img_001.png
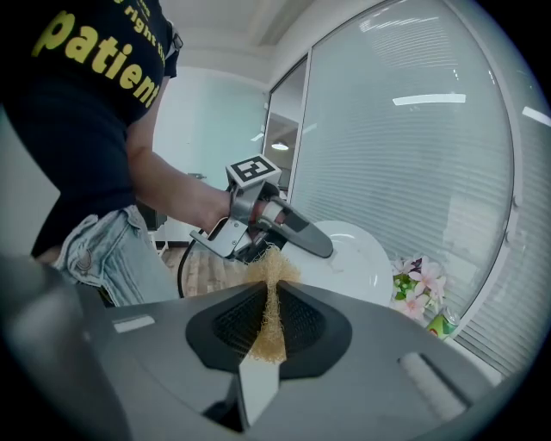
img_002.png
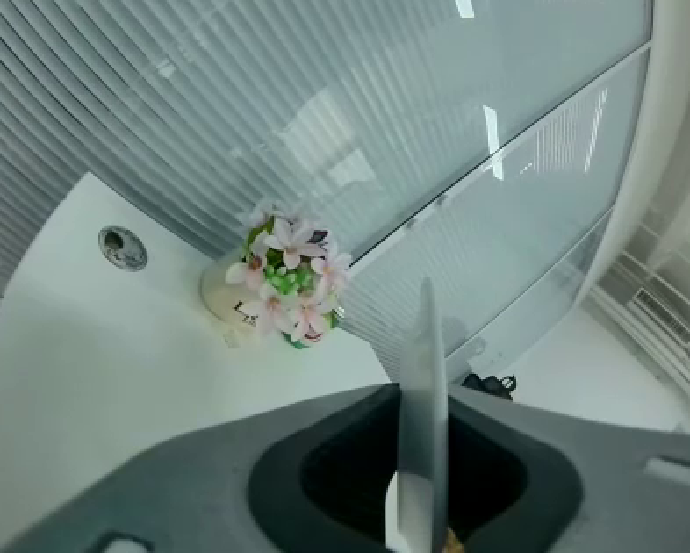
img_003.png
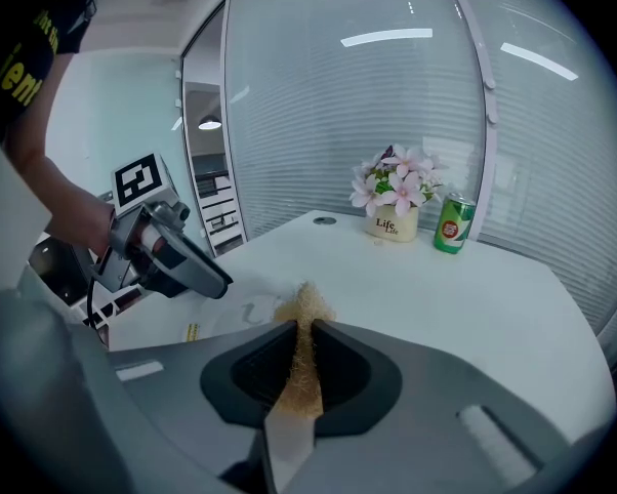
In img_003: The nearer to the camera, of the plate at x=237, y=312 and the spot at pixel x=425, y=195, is the plate at x=237, y=312.
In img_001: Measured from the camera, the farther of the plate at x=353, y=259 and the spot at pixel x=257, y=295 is the plate at x=353, y=259.
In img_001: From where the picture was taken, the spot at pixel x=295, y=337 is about 3 in away.
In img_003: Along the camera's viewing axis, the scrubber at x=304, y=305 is 4 in out.
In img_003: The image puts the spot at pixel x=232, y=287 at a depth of 8 in.
